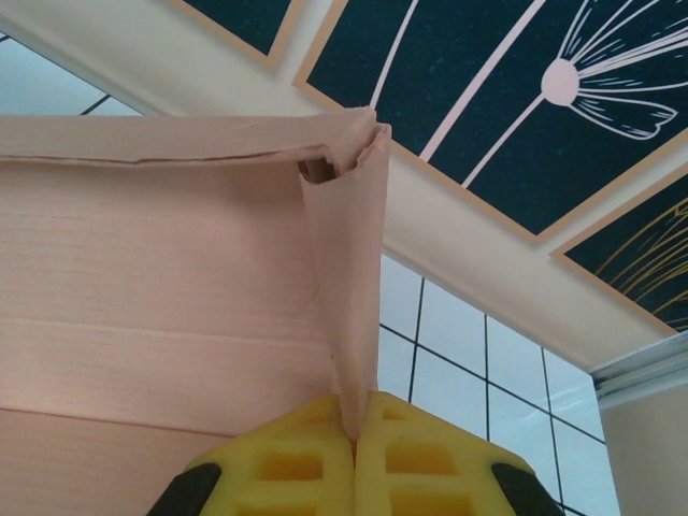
Relative to the camera, pixel (x=161, y=276) sits at a depth of 13 centimetres.
The z-distance from the camera to pixel (x=511, y=45) is 36 centimetres.
The range from the camera to pixel (x=489, y=282) is 55 centimetres.
